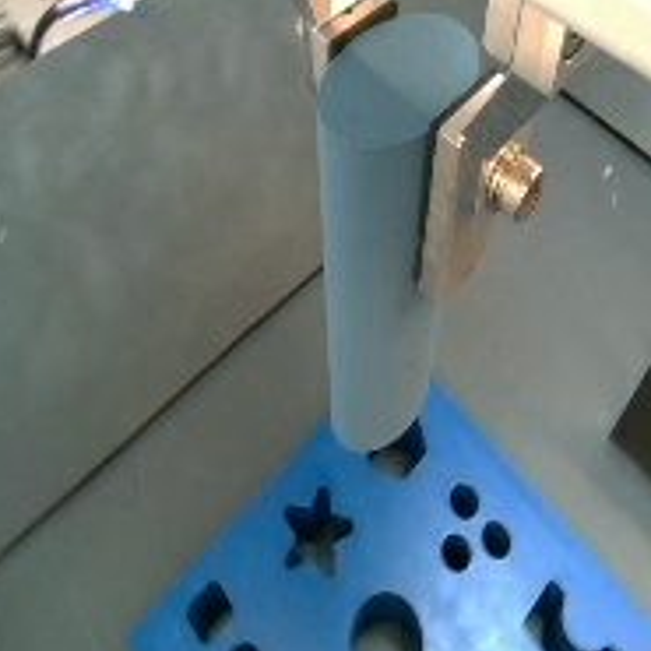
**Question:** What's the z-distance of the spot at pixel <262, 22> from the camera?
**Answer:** ~46.3 centimetres

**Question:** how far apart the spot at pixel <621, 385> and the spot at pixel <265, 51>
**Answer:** ~35.8 centimetres

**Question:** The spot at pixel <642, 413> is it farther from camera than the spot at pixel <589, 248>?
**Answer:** no

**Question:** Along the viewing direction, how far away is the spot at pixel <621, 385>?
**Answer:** ~43.0 centimetres

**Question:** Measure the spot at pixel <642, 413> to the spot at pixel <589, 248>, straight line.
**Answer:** ~16.1 centimetres

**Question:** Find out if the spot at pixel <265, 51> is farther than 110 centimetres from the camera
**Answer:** no

